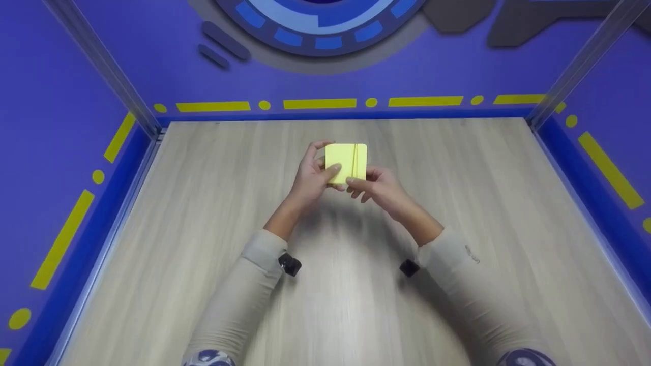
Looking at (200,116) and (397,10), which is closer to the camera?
(397,10)

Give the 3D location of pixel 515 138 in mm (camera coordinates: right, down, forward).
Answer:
(562, -114, 780)

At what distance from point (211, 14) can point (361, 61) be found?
371 millimetres

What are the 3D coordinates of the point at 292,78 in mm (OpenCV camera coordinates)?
(-81, -275, 744)

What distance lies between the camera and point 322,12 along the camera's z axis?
0.61 metres

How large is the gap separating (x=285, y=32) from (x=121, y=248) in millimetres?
637

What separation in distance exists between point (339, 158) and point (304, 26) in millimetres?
330

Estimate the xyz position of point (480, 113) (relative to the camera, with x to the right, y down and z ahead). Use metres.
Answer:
(0.491, -0.201, 0.835)

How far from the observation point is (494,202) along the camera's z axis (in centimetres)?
67.3

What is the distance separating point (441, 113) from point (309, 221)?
53.7cm

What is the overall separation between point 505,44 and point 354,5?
1.269 ft

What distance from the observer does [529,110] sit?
2.731 ft

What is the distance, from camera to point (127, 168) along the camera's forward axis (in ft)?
2.53

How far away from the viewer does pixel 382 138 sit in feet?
2.61

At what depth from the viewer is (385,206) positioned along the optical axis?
1.617 ft

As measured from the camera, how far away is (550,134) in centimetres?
81.7

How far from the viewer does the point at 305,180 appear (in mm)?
507

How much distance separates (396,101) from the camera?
806 mm

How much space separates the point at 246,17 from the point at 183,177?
1.431ft

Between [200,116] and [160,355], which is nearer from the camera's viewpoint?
[160,355]

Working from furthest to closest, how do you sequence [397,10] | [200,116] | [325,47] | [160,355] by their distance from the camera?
[200,116] > [325,47] > [397,10] > [160,355]

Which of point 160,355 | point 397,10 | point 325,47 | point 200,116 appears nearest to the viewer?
point 160,355
